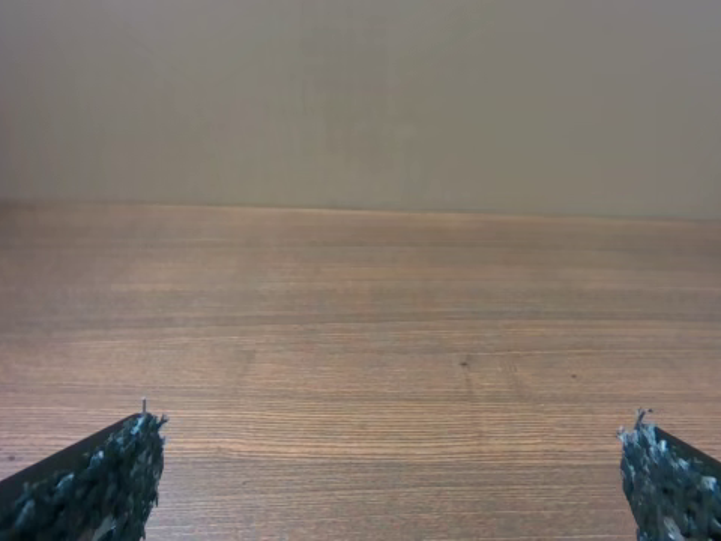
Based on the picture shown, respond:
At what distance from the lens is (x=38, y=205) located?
62.2cm

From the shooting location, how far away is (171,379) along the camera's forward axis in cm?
35.7

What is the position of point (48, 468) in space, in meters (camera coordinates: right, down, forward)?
(-0.044, 0.028, 0.072)

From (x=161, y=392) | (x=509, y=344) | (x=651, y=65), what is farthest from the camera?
(x=651, y=65)

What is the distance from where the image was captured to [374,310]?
0.434m

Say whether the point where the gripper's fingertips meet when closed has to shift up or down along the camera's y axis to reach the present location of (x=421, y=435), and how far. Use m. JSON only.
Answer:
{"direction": "down", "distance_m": 0.072}

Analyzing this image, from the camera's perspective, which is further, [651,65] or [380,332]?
[651,65]

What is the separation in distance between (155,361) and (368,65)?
378 mm

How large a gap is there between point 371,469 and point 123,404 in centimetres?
17.2

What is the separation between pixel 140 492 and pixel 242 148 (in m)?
0.552

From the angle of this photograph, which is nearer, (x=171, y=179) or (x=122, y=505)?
(x=122, y=505)

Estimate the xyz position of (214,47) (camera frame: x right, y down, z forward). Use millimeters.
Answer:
(-158, -244, 545)

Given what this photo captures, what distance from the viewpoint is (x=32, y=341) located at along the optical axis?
0.395 m

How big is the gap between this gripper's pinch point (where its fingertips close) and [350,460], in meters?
0.217

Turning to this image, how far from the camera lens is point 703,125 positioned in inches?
21.74

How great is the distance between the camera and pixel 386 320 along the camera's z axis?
42.1 centimetres

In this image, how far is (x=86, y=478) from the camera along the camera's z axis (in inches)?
2.99

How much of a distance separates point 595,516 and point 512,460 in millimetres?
54

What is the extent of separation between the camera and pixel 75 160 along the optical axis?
24.25 inches

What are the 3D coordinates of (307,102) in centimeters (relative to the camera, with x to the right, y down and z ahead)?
(-6.0, -19.3, 56.9)

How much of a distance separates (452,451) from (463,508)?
3.9 cm

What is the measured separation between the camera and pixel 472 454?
29.8 centimetres

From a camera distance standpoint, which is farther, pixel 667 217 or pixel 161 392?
pixel 667 217

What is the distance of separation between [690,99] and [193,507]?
641mm

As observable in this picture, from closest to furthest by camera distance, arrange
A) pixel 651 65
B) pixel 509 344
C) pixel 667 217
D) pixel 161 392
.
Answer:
pixel 161 392, pixel 509 344, pixel 651 65, pixel 667 217

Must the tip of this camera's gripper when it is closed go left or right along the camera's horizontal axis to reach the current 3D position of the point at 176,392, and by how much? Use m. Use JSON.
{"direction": "left", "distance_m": 0.133}

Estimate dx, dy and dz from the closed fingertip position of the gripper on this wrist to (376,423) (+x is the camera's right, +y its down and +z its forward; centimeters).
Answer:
(0.4, 6.7, 22.7)
